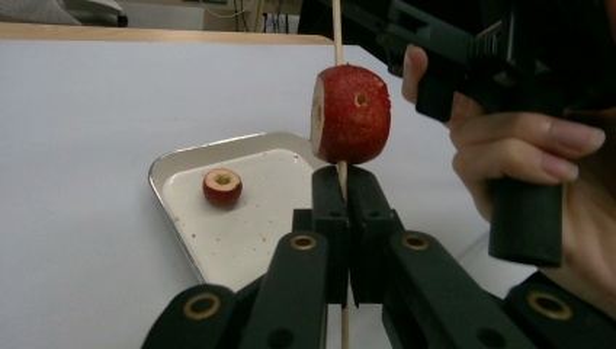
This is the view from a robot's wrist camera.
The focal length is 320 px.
(1) Please determine how far apart the point at (132, 261) and the small tray near (169, 169) are.
a: 8 cm
b: 4 cm
Solution: a: 8 cm
(2) From the camera's viewpoint, is the small tray near (169, 169) closer in than the point at (359, 183)?
a: No
b: Yes
Solution: a: No
(3) ok so the point at (295, 85) and the point at (272, 162), which one is further away from the camera in this shot
a: the point at (272, 162)
b: the point at (295, 85)
Solution: b: the point at (295, 85)
(4) How much farther than the point at (132, 261) is the point at (225, 95) from the camera?
a: 17 cm
b: 26 cm
Solution: a: 17 cm
(5) Would you say the point at (422, 204) sits under 16 cm away from the camera?
a: Yes
b: No
Solution: b: No
(6) What's the camera depth reading for the point at (578, 150)?
a: 12 cm
b: 110 cm
c: 25 cm
d: 52 cm
Solution: a: 12 cm
(7) distance the point at (359, 183) and the point at (295, 85)
a: 10 cm
b: 15 cm
c: 24 cm
d: 37 cm
Solution: d: 37 cm
